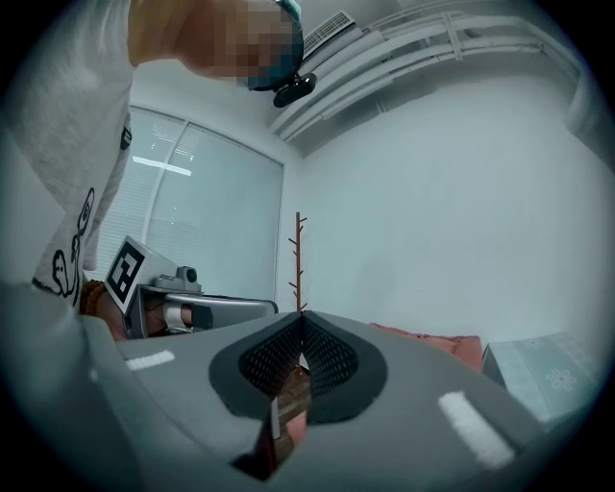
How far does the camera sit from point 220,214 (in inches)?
42.19

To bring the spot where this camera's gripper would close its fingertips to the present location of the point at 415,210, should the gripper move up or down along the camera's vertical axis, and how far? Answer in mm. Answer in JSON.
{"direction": "up", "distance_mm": 268}

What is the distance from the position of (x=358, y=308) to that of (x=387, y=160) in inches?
47.25

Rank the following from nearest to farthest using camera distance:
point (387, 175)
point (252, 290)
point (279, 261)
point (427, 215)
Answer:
point (427, 215), point (387, 175), point (252, 290), point (279, 261)

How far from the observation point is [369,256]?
104.1 centimetres

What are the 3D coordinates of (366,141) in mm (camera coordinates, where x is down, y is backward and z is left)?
(-942, -1141, -572)

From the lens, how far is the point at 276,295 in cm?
135.0

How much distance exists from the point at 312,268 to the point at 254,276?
562 mm

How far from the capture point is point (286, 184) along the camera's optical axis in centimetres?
156.1

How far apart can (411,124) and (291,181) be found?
131.5cm

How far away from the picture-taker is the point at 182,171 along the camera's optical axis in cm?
85.7

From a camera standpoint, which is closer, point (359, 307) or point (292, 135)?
point (359, 307)

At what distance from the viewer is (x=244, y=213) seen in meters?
1.216

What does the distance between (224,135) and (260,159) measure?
43.2 cm

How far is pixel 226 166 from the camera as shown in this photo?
3.649 feet

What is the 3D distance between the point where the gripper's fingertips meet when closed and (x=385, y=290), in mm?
1030

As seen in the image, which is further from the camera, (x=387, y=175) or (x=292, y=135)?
(x=292, y=135)

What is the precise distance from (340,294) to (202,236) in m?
1.191

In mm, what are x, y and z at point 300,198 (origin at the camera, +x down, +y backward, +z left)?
(-519, -1663, 58)

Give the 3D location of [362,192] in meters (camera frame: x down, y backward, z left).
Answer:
(-0.419, -1.138, -0.481)

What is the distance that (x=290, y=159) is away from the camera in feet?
5.343

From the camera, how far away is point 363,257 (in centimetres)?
107.4

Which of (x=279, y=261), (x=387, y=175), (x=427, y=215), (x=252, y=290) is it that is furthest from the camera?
(x=279, y=261)

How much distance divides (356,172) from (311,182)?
0.563 meters

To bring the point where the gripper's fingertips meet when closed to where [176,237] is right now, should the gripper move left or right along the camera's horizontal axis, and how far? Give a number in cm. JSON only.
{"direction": "left", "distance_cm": 89.9}

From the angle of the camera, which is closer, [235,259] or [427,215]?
[427,215]

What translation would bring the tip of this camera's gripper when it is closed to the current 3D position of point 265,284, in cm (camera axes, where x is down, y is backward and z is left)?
(33.8, -118.9, 35.9)
